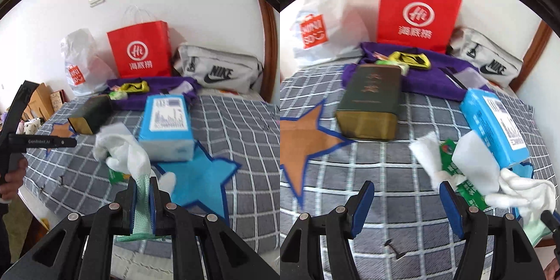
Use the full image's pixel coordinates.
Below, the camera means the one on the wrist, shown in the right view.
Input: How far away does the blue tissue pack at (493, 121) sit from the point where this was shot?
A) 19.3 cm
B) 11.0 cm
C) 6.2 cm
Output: A
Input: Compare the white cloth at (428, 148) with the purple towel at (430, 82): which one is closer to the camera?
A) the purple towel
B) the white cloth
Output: B
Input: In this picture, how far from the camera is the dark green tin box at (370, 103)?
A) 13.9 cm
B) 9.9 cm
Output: A
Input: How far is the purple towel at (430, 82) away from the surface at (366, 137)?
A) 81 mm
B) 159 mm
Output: B
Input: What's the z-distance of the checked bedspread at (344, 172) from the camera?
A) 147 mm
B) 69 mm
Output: A
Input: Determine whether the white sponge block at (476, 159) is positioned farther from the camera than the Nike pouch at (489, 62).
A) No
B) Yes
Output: A
